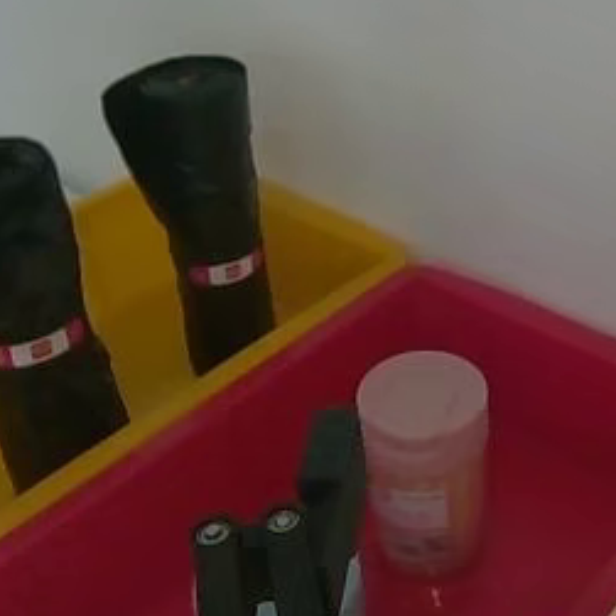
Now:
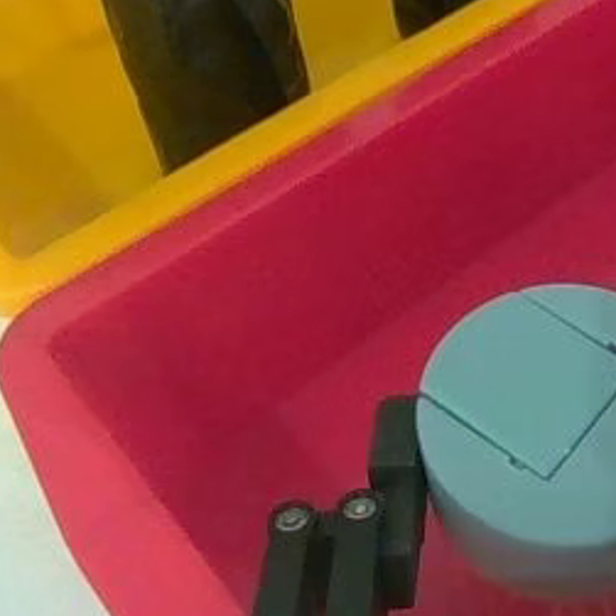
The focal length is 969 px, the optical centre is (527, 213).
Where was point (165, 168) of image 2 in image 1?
[22, 486]
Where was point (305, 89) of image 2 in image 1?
[128, 422]
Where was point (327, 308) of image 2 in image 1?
[145, 564]
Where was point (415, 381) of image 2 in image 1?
hidden
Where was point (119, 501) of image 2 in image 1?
out of view
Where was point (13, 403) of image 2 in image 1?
out of view
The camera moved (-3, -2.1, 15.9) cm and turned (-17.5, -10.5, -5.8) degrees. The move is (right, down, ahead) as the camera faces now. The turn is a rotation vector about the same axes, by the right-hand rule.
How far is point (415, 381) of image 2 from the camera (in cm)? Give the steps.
In image 1: hidden, so can't triangulate
Depth ~ 25.2 cm
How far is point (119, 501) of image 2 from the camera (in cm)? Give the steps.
In image 1: out of view, so can't triangulate
Depth ~ 16.1 cm
